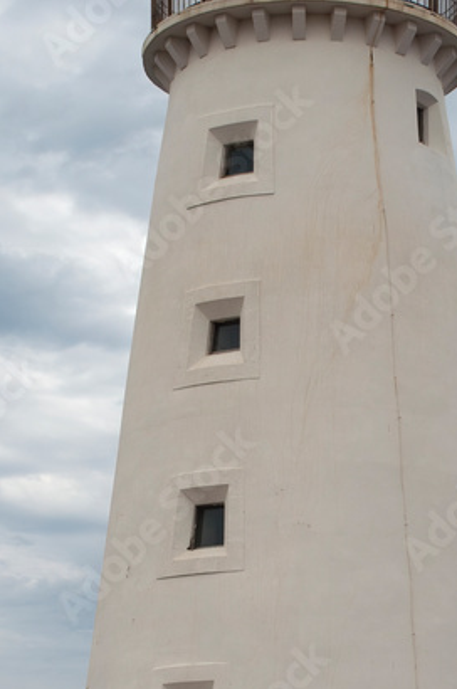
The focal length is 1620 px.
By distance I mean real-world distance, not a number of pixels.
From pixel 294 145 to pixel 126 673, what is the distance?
8.38 metres

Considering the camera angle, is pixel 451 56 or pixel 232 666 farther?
pixel 451 56

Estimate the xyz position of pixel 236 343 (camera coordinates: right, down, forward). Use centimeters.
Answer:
(12, -1, 2456)

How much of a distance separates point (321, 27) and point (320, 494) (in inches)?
300

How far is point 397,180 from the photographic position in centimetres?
2516

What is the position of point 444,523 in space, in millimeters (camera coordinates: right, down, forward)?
(3119, 2573, 23275)

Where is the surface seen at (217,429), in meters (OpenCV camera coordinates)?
(-0.16, 1.23, 23.67)

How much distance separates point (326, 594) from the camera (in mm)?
22215

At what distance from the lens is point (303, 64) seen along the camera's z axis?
25.7 m

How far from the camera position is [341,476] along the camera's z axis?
22952 millimetres

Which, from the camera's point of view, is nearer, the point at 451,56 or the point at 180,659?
the point at 180,659

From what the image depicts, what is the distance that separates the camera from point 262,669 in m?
21.9

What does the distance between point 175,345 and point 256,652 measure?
5125mm

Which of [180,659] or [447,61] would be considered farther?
[447,61]

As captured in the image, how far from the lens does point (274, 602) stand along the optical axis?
875 inches

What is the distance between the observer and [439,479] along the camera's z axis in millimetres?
23521

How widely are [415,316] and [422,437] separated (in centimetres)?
191

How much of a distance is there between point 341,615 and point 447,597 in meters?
1.73

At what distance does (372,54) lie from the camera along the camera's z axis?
25.9m

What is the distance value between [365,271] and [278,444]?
9.92 feet

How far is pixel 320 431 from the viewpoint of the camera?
23.2 meters
